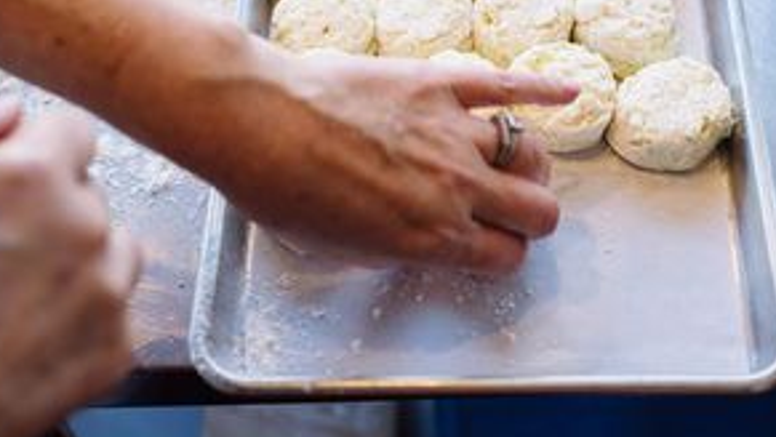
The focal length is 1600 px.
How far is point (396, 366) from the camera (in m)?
0.896
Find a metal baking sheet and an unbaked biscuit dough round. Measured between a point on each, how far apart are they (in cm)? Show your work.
Metal baking sheet: pixel (572, 283), depth ≈ 93.1 cm
Unbaked biscuit dough round: pixel (670, 115), depth ≈ 95.9 cm
Gap across the image ≈ 11.4 cm
Depth gap = 95.9 - 93.1 = 2.8 cm
Distance = √(gap across the image² + depth gap²) = √(11.4² + 2.8²) = 11.7 cm
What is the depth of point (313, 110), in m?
0.838
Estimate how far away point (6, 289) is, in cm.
68.9
